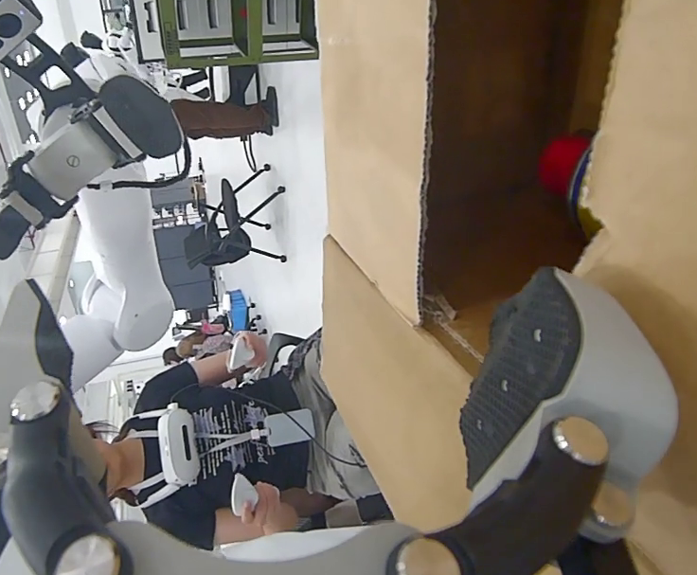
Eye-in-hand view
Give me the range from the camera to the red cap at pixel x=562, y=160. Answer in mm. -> Maybe 252 mm.
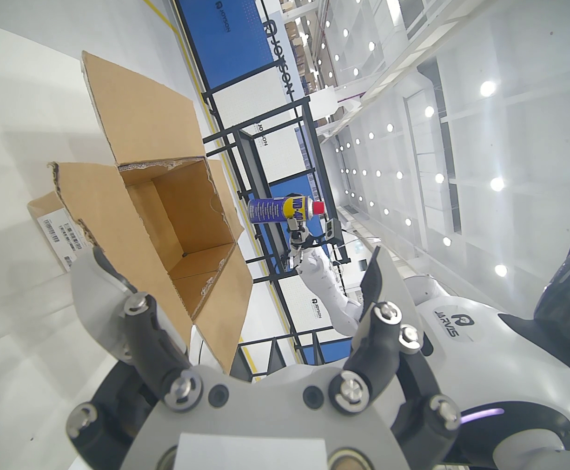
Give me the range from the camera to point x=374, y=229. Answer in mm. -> Maybe 6267 mm.
